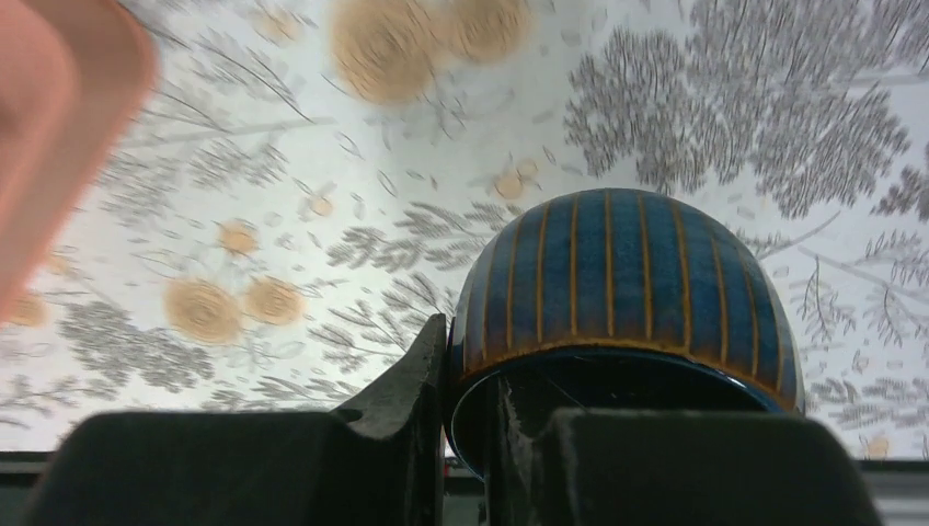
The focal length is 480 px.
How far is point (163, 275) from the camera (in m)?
0.246
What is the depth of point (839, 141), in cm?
19.9
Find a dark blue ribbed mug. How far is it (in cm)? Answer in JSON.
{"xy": [617, 287], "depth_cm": 9.6}
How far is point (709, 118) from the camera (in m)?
0.197
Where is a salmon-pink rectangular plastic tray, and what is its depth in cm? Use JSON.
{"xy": [76, 44], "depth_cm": 16.9}
